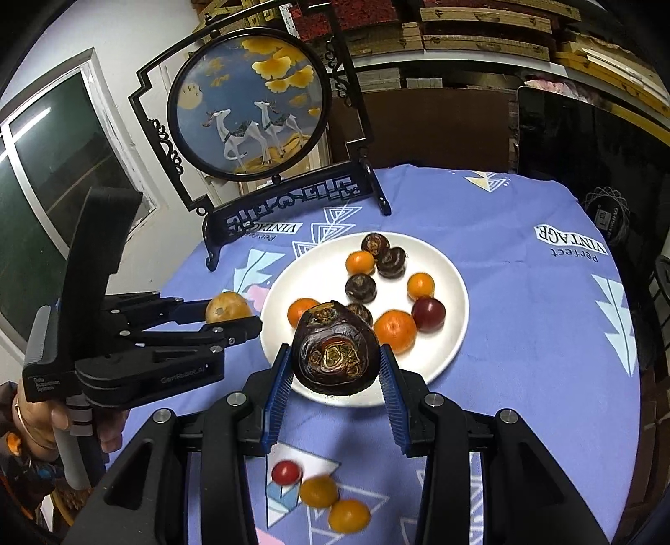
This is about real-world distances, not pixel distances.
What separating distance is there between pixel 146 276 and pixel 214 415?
141.6 centimetres

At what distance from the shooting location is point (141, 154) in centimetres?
91.7

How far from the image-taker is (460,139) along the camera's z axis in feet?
2.826

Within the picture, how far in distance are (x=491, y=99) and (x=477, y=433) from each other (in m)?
1.136

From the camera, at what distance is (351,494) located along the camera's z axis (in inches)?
7.42

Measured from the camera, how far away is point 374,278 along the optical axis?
0.359m

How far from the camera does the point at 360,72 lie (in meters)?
0.853

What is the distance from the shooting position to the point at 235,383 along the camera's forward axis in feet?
0.999

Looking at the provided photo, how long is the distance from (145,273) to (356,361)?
1417 mm

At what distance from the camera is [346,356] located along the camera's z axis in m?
0.109

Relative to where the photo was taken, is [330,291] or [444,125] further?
[444,125]

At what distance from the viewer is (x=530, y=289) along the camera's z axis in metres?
0.271

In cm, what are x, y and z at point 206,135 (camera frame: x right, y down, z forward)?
(-24.1, -27.9, 37.6)

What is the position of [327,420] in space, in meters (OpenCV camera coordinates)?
(-0.010, 0.144, 0.249)

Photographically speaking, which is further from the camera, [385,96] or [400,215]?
[385,96]

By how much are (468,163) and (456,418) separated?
115.1 cm

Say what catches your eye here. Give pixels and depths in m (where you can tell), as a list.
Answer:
- white plate (448, 356): 0.228 m
- framed deer screen (251, 108): 0.359 m
- large dark water chestnut (335, 356)
- red cherry tomato (287, 472): 0.199 m

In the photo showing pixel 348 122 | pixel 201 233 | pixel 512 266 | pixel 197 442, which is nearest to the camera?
pixel 197 442
